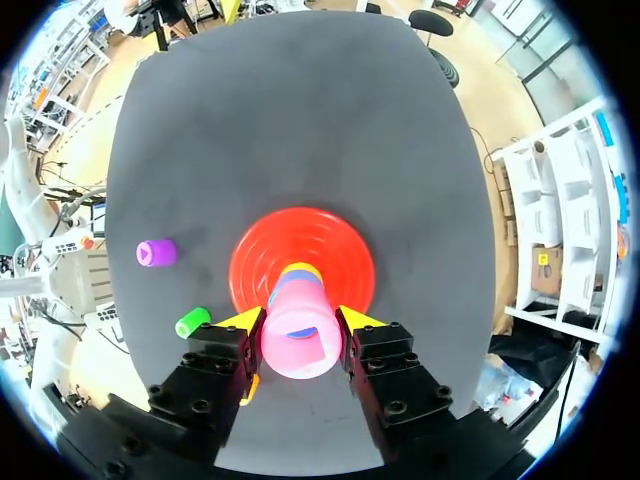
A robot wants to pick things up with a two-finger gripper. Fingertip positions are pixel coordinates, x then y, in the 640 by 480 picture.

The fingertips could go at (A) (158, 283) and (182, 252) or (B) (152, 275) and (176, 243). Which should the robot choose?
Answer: B

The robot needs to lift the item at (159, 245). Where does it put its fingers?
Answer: [[158, 232], [161, 272]]

